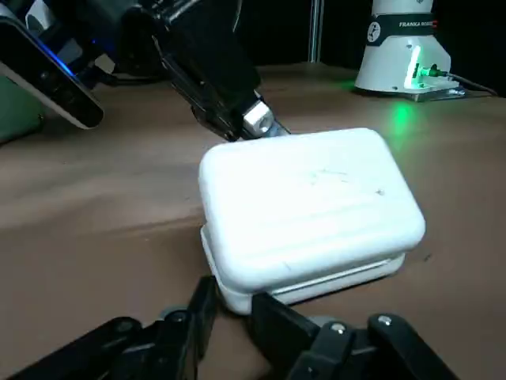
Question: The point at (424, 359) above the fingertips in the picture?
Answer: no

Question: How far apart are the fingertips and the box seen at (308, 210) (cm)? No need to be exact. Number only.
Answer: 6

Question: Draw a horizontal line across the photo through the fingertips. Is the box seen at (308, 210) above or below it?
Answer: above

